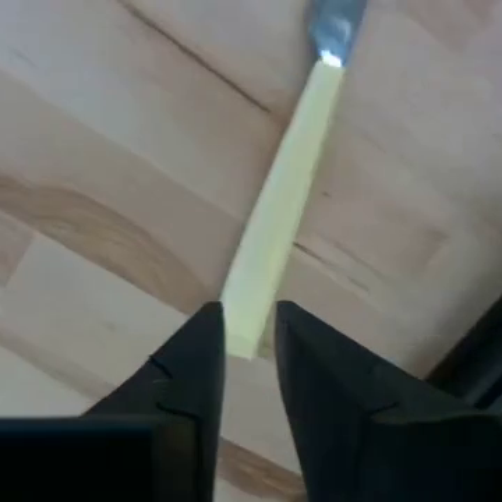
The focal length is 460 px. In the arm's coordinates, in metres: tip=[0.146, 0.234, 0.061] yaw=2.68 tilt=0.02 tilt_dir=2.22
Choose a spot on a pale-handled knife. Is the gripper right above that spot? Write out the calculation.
Pale-handled knife: pixel (287, 181)
Going straight down, the gripper lands at: (239, 237)
Offset right in the picture ~ 0.016 m
Offset up in the picture ~ 0.021 m
Picture right, in the arm's axes = (cos(yaw), sin(yaw)) = (cos(2.68), sin(2.68)) = (-0.895, 0.445)
Picture up, in the arm's axes = (-sin(yaw), cos(yaw)) = (-0.445, -0.895)
Move = offset right * picture right + offset up * picture up = 0.016 * (-0.895, 0.445) + 0.021 * (-0.445, -0.895) = (-0.024, -0.012) m
New position = tip + move = (0.146, 0.234) + (-0.024, -0.012) = (0.122, 0.222) m
Distance to move = sqrt((-0.024)**2 + (-0.012)**2) = 0.027 m
Lined up (within 0.02 m)? 0.027 >= 0.02, so no
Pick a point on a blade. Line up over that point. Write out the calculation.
Blade: pixel (338, 28)
Going straight down, the gripper lands at: (239, 237)
Offset right in the picture ~ 0.030 m
Offset up in the picture ~ 0.071 m
Picture right, in the arm's axes = (cos(yaw), sin(yaw)) = (cos(2.68), sin(2.68)) = (-0.895, 0.445)
Picture up, in the arm's axes = (-sin(yaw), cos(yaw)) = (-0.445, -0.895)
Move = offset right * picture right + offset up * picture up = 0.030 * (-0.895, 0.445) + 0.071 * (-0.445, -0.895) = (-0.058, -0.050) m
New position = tip + move = (0.146, 0.234) + (-0.058, -0.050) = (0.088, 0.184) m
Distance to move = sqrt((-0.058)**2 + (-0.050)**2) = 0.077 m
Lined up to begin with (within 0.02 m)? 0.077 >= 0.02, so no
